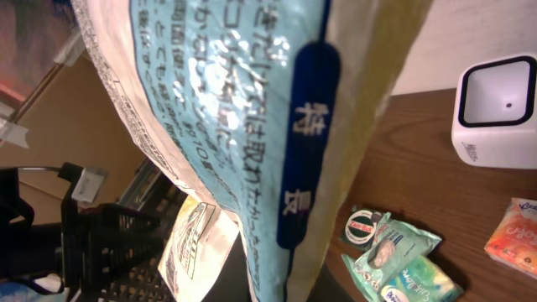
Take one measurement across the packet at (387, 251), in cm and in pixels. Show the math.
Real span ≈ 11.4 cm
Edge pixels: (355, 285), (413, 226)
Span in pixels = √((413 - 355)² + (285 - 226)²) = 83 px
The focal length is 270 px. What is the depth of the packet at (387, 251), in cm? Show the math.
Distance from the camera = focal length · real span / span in pixels = 270 · 11.4 / 83 = 37.1 cm
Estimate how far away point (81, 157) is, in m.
0.793
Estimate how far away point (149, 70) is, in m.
0.069
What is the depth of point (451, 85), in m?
0.475
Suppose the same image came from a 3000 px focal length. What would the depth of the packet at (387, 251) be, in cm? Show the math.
Distance from the camera = focal length · real span / span in pixels = 3000 · 11.4 / 83 = 412.0 cm
